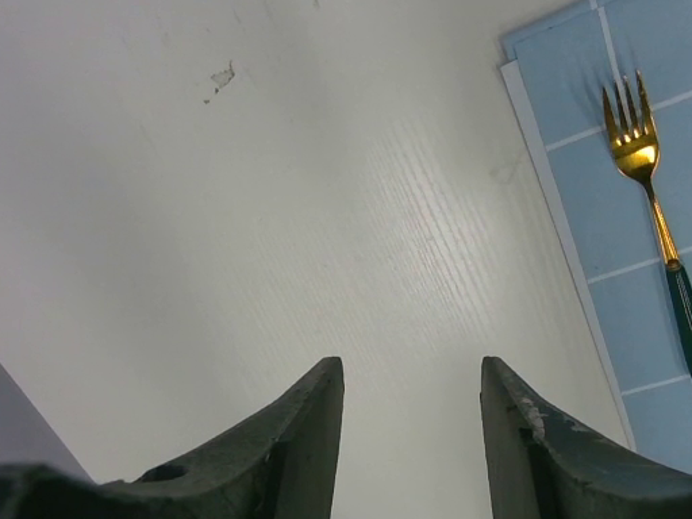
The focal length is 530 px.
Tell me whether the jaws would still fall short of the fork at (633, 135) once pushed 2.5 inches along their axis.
yep

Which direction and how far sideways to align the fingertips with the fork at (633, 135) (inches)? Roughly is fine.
Approximately 5 inches right.

